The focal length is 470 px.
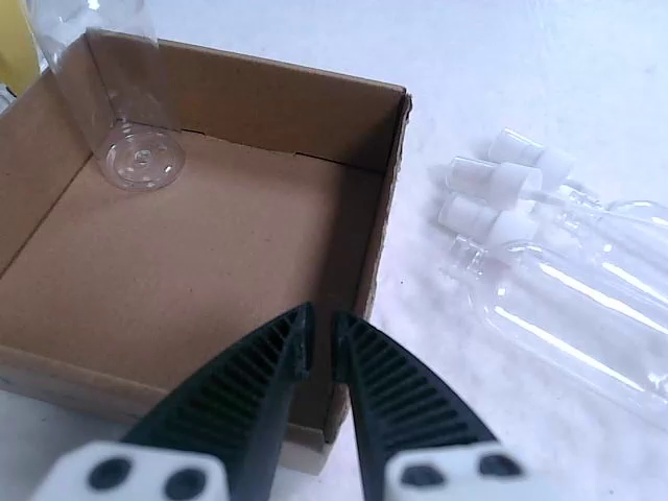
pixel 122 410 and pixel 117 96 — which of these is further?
pixel 117 96

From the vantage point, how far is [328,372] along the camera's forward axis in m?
0.18

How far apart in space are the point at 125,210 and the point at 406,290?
0.14 meters

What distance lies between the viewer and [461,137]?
10.58 inches

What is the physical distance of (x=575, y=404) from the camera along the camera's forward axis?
0.19m

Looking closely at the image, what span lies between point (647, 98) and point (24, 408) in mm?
370

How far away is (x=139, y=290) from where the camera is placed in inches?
7.96

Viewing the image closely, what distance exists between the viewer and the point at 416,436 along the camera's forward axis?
86 millimetres

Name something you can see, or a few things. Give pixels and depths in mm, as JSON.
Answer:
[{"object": "cardboard box", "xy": [241, 94], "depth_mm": 224}]

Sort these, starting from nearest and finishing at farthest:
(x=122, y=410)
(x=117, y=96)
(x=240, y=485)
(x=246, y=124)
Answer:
(x=240, y=485) → (x=122, y=410) → (x=117, y=96) → (x=246, y=124)

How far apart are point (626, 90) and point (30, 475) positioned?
37.0 centimetres

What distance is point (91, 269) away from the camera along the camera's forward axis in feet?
0.68

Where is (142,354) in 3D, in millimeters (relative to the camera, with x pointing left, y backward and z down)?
(80, -188, 41)

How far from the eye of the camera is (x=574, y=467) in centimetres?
17.7

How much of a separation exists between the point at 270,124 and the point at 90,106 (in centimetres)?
7.9

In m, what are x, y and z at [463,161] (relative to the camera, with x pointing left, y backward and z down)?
(-0.061, -0.240, -0.046)

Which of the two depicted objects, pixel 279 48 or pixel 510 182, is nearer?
pixel 510 182

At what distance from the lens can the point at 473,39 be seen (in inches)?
12.62
